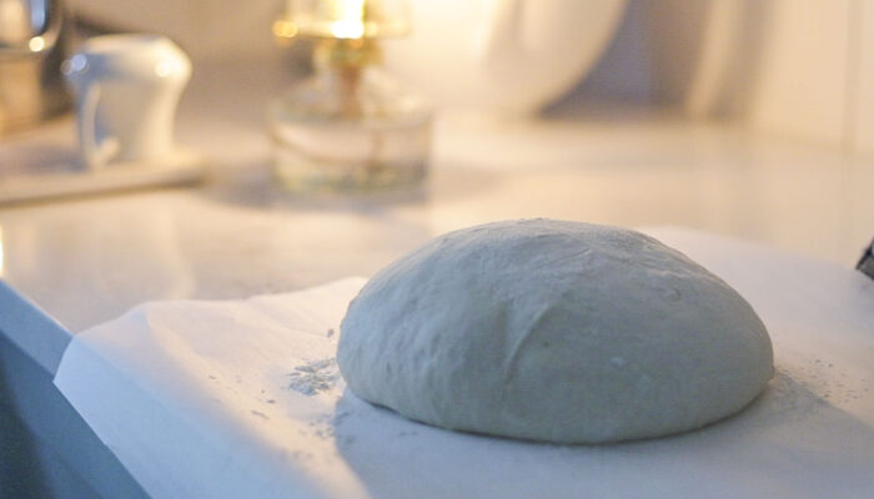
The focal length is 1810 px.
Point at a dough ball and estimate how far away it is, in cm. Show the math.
Location: (554, 336)
Endpoints: (345, 324), (768, 347)
Size in the image = sqrt((768 - 345)^2 + (347 - 324)^2) = 424 px
Real size: about 22.4 cm
Distance = focal length * real size / size in the image = 1810 * 22.4 / 424 = 95.6 cm
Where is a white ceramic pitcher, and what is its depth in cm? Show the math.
Location: (126, 96)
Endpoints: (114, 162), (139, 35)
Size in the image = sqrt((139 - 114)^2 + (162 - 35)^2) = 129 px
Real size: about 11.1 cm
Distance = focal length * real size / size in the image = 1810 * 11.1 / 129 = 155.7 cm
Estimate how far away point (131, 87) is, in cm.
153.3
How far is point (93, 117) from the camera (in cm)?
154.8
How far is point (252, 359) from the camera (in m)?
1.041
